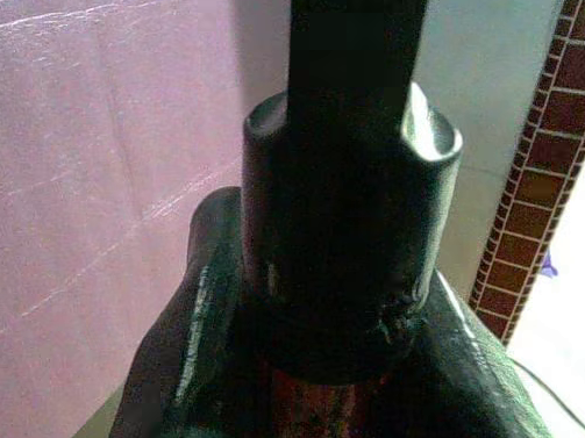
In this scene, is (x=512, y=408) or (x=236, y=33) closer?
(x=512, y=408)

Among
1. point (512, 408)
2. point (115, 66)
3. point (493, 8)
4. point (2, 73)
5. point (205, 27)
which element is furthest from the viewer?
point (493, 8)

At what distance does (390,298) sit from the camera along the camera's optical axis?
0.058m

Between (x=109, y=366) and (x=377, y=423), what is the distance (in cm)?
36.4

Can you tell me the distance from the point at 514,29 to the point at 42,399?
21.65 inches

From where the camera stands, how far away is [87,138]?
31.2 cm

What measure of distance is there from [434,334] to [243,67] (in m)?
0.432

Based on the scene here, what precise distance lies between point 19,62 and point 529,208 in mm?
561

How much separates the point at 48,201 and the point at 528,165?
51.4cm

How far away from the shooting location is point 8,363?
11.75 inches

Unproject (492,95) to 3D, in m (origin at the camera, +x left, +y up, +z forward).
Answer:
(-0.225, 0.139, 0.540)

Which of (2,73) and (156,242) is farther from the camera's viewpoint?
(156,242)

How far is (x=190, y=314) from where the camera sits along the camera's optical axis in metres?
0.063

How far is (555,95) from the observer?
51.5 centimetres

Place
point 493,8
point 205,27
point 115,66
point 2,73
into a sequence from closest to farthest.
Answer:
point 2,73 < point 115,66 < point 205,27 < point 493,8

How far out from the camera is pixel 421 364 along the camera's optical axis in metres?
0.063

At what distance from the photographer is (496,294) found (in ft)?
2.243

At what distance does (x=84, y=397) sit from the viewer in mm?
364

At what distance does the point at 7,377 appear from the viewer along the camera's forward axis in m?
0.300

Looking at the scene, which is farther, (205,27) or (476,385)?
(205,27)

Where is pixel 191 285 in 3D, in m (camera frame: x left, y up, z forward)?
(0.015, -0.010, 0.068)

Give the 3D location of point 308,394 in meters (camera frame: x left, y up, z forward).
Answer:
(-0.002, -0.024, 0.065)

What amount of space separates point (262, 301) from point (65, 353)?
0.333 meters
